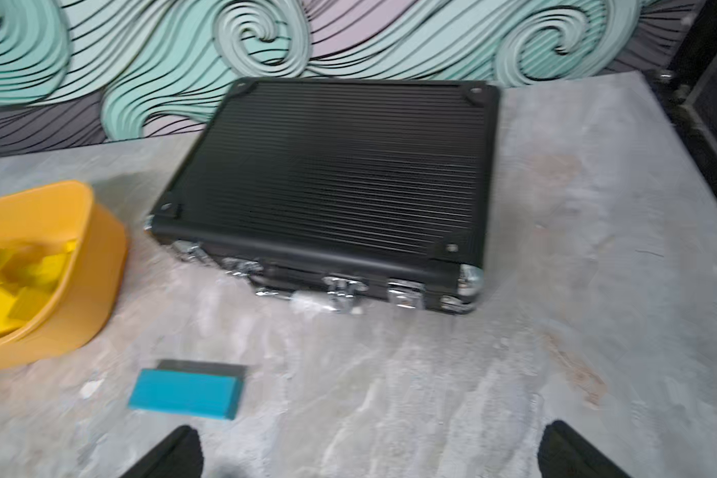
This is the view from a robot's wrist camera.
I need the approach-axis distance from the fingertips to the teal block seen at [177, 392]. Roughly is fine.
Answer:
approx. 13 centimetres
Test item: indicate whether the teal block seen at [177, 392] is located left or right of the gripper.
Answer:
left
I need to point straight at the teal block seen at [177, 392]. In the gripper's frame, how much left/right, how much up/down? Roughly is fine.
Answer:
left 15 centimetres / down 13 centimetres
